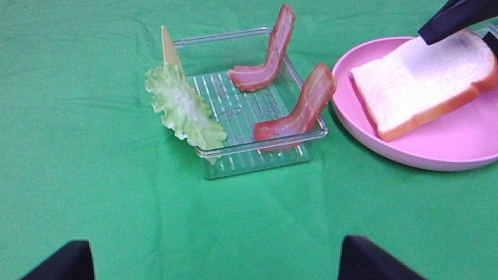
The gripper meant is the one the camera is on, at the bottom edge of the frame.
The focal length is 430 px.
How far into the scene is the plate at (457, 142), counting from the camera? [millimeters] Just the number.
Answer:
478
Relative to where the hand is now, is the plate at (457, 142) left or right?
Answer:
right
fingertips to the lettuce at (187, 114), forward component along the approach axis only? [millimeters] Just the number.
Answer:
319
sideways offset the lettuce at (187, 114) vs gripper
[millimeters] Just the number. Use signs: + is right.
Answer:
-22
